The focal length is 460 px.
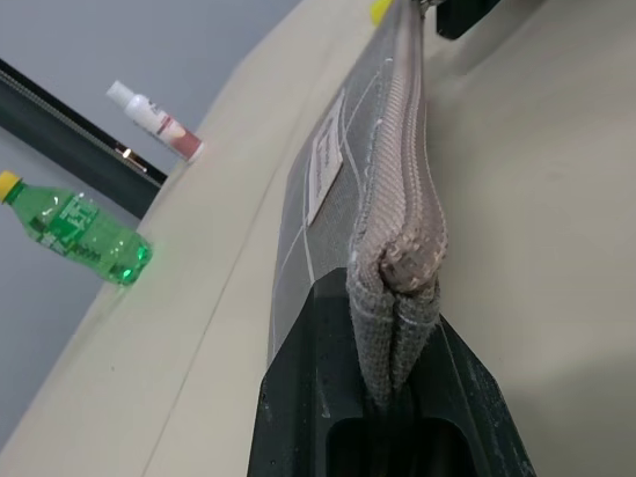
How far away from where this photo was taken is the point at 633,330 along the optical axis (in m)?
0.092

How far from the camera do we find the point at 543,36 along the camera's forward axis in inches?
7.25

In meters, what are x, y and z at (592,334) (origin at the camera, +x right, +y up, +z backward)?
(0.059, -0.021, -0.098)

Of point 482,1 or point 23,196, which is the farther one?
point 23,196

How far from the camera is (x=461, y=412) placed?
6.0 cm

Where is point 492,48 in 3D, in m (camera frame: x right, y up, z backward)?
(0.079, 0.086, -0.207)

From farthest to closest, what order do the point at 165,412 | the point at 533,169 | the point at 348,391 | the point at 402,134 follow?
the point at 165,412, the point at 533,169, the point at 402,134, the point at 348,391

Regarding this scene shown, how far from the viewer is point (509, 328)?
0.114 metres

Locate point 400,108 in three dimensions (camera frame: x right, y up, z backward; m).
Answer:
(0.017, 0.028, -0.097)

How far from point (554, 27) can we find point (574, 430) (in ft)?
0.528

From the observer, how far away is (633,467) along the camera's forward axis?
0.078m

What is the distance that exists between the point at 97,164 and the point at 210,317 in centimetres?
74.6

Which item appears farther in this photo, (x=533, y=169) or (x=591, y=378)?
(x=533, y=169)

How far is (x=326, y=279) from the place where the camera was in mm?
83

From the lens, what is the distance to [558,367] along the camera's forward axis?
99 millimetres

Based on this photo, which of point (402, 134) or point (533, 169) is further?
point (533, 169)

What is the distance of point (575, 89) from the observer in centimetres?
15.2

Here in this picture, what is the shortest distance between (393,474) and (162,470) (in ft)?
0.638

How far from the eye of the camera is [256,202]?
0.347 meters

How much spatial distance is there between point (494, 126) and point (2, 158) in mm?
947

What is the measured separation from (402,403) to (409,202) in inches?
1.12

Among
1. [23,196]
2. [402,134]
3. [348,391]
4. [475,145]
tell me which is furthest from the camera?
[23,196]

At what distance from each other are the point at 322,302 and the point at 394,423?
0.073 ft
